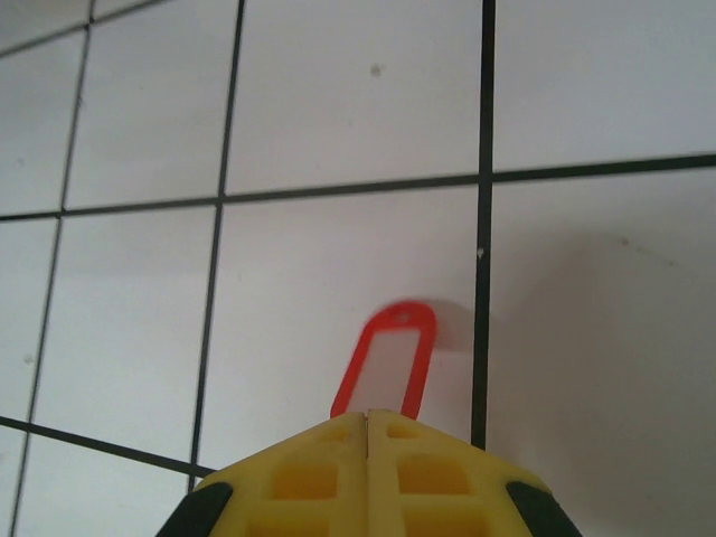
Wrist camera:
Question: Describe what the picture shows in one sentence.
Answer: A yellow gripper is in front of a red-framed tag with a pale center, lying on white tiles with dark grout lines.

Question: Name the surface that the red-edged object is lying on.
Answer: White tiles

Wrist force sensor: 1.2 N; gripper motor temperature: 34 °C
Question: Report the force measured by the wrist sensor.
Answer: The wrist sensor measures a force of 1.2 N.

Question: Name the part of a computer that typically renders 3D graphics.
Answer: The graphics processor (GPU)

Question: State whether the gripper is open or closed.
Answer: Closed

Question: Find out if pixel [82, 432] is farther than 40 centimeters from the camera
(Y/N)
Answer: N

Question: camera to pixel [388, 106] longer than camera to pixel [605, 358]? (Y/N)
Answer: Y

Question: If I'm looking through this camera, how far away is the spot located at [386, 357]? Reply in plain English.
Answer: The distance between the lens and the spot located at [386, 357] is 13.4 centimeters.

